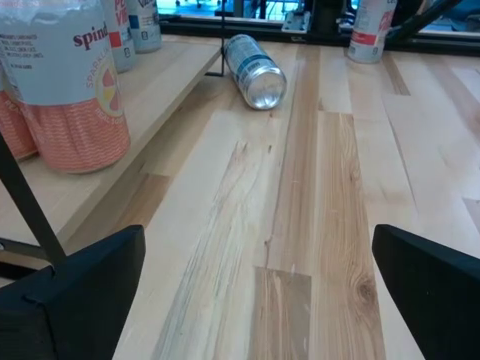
Test: the fallen can at (255,71) width greater than 0.14 m?

no

How far is the fallen can at (255,71) from me, looking through this camera? Reply in plain English.

Approximately 0.41 m.

